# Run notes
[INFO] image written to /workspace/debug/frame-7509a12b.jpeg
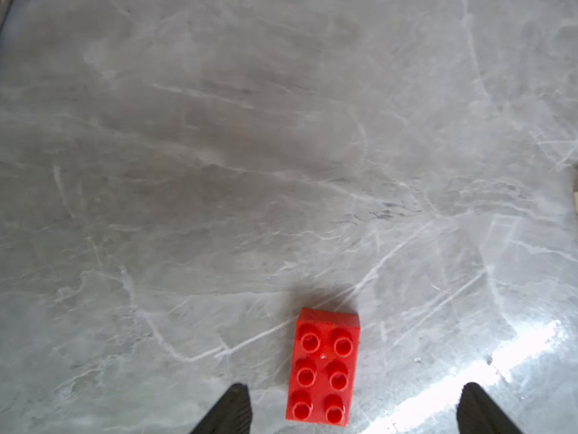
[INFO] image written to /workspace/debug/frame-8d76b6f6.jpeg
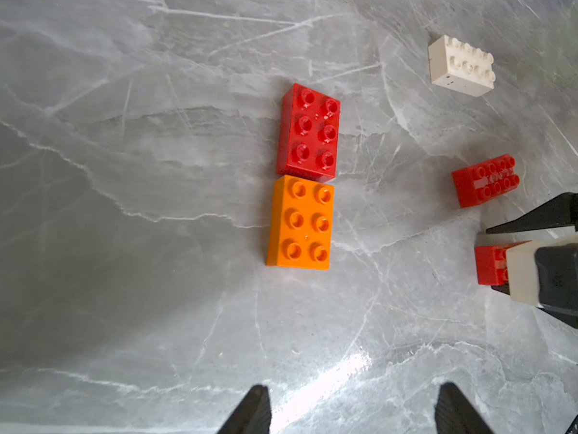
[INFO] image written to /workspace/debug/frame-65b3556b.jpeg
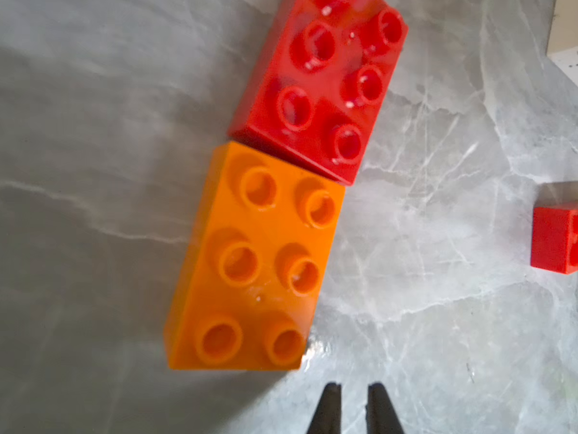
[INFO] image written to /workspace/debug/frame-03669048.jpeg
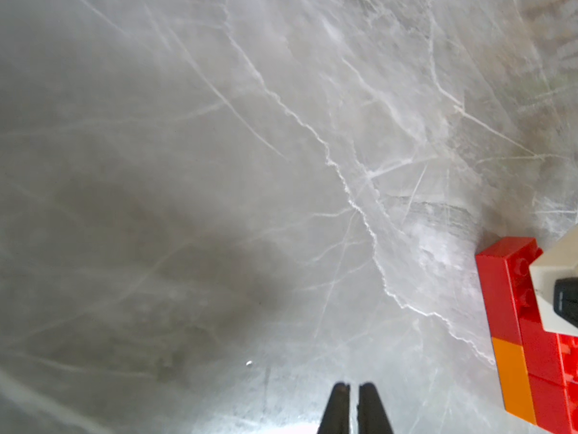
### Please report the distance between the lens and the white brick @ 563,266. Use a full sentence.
The camera sees the white brick @ 563,266 at a depth of 5.0 in.

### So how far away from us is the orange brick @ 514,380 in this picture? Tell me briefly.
The camera depth at the orange brick @ 514,380 is 6.6 in.

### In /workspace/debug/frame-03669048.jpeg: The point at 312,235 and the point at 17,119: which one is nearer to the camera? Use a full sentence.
For the point at 312,235 versus the point at 17,119, closer to the camera is the point at 17,119.

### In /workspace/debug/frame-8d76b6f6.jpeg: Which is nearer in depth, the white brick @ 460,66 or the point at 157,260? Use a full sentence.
Depth-wise, of the white brick @ 460,66 and the point at 157,260, the nearer is the point at 157,260.

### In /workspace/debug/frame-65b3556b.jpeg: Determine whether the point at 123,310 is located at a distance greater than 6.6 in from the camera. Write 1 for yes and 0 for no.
0

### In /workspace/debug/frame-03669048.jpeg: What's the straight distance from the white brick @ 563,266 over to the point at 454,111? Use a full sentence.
The distance from the white brick @ 563,266 to the point at 454,111 is 3.6 in.

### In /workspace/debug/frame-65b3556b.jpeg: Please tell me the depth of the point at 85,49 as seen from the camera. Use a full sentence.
The image puts the point at 85,49 at a depth of 3.2 in.

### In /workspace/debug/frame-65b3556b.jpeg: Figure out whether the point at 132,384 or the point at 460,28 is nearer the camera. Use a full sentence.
Between the point at 460,28 and the point at 132,384, the one more in the foreground is the point at 132,384.

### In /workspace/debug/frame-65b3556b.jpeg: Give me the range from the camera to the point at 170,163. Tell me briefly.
The depth of the point at 170,163 is 3.5 in.

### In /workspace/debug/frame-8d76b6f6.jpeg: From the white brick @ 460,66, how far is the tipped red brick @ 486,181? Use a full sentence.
Taking depth into account, the white brick @ 460,66 and the tipped red brick @ 486,181 are 3.7 in apart.

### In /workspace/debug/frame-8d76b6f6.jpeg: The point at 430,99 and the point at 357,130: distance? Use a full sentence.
From the point at 430,99 to the point at 357,130 it is 3.5 in.

